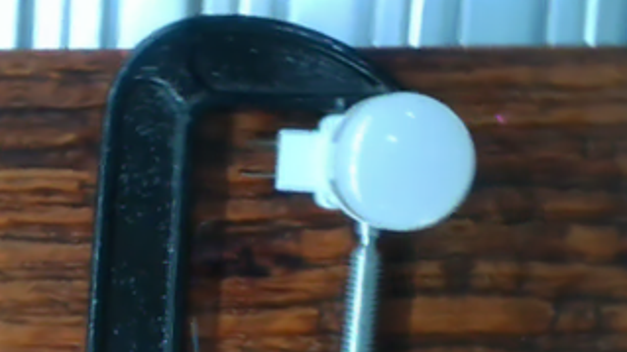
point [124, 4] distance from viewpoint: 41 cm.
depth of point [570, 199]: 43 cm.
point [177, 172] depth: 40 cm.
point [177, 172] distance from point [447, 73]: 13 cm.
camera depth of point [596, 12]: 43 cm.
point [447, 73] depth (from camera): 43 cm.
point [156, 199] z-depth: 40 cm.
